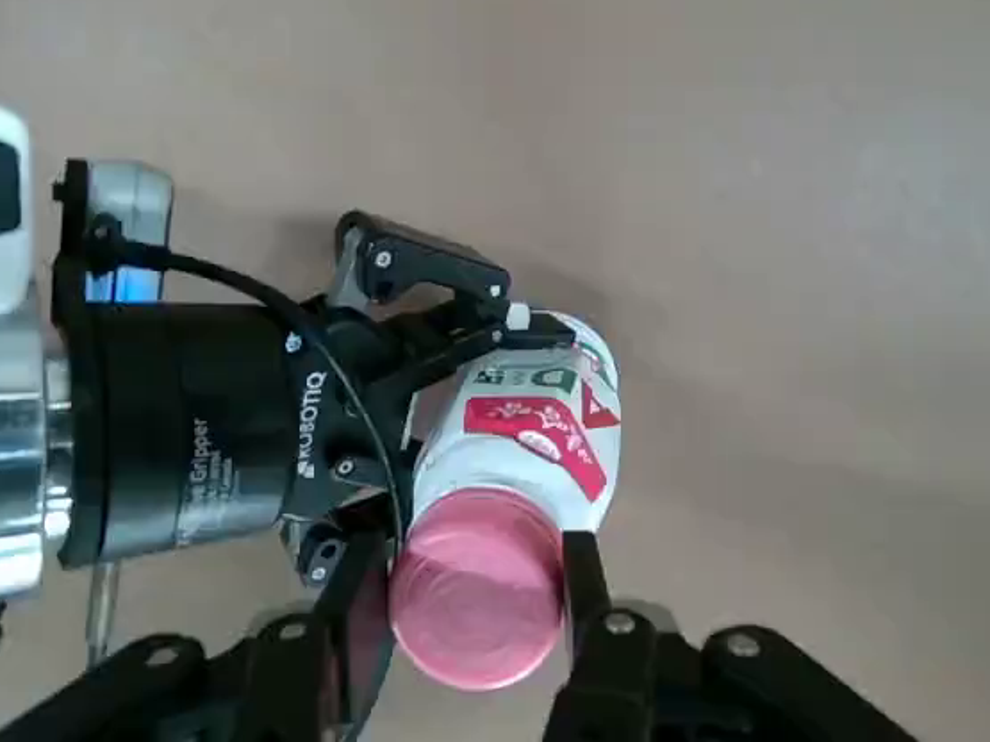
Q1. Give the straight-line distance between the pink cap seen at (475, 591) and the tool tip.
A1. About 0.9 centimetres

